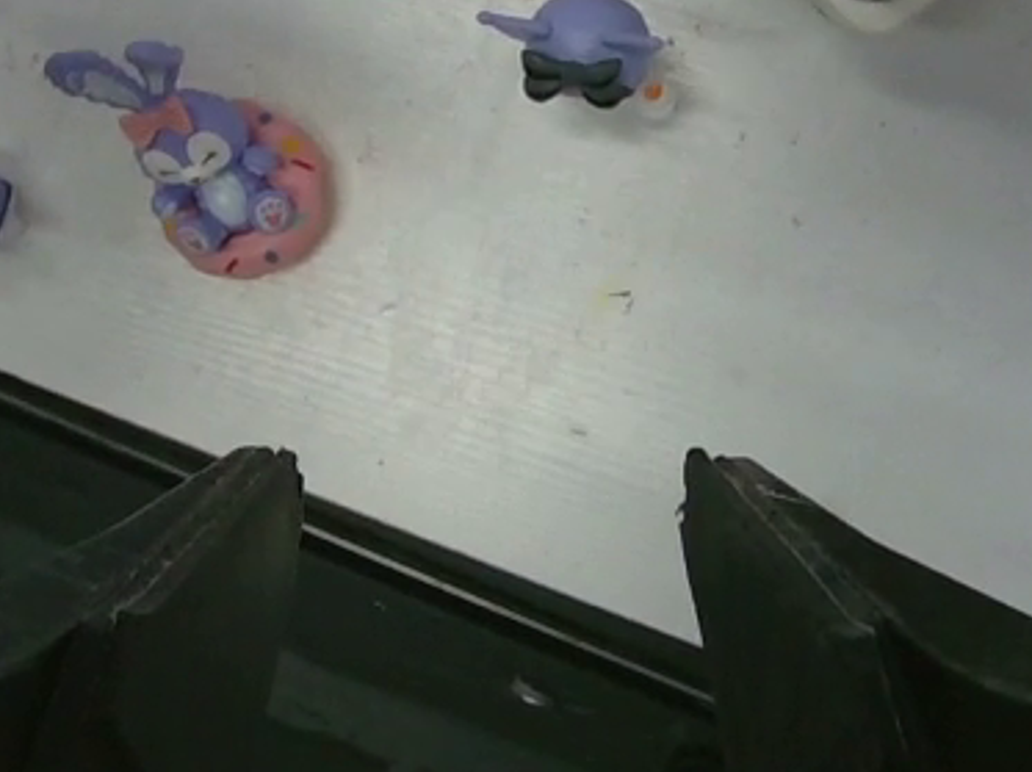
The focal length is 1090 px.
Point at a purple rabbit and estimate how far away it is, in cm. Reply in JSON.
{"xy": [200, 156], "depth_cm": 35.0}
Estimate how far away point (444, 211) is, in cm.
37.7
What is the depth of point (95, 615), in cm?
8.1
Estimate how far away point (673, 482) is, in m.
0.367
